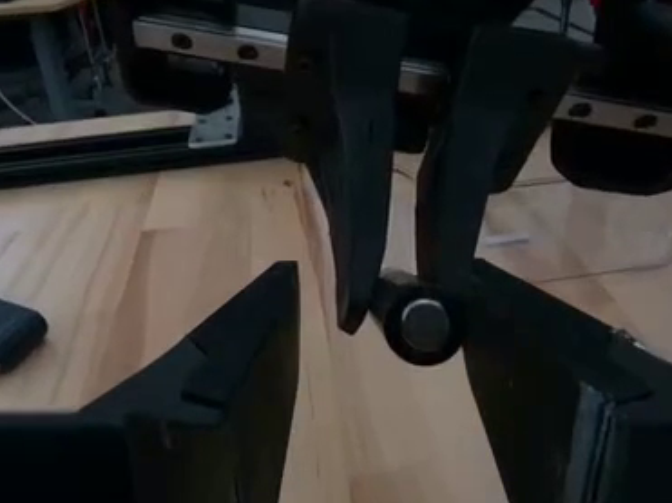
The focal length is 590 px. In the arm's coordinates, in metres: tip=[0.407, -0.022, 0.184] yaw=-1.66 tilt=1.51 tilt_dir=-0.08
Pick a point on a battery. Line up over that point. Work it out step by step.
Battery: at (422, 324)
Where the gripper would land: (370, 297)
Error right in the picture ~ 0.009 m
Error up in the picture ~ -0.008 m
Picture right, in the arm's axes = (cos(yaw), sin(yaw)) = (cos(-1.66), sin(-1.66)) = (-0.089, -0.996)
Picture up, in the arm's axes = (-sin(yaw), cos(yaw)) = (0.996, -0.089)
Move = error right * picture right + error up * picture up = 0.009 * (-0.089, -0.996) + (-0.008) * (0.996, -0.089) = (-0.009, -0.008) m
Target = tip + move = (0.407, -0.022) + (-0.009, -0.008) = (0.398, -0.030) m
Length of the move = sqrt((-0.009)**2 + (-0.008)**2) = 0.012 m
Already lined up (within 0.02 m)? 0.012 < 0.02, so yes
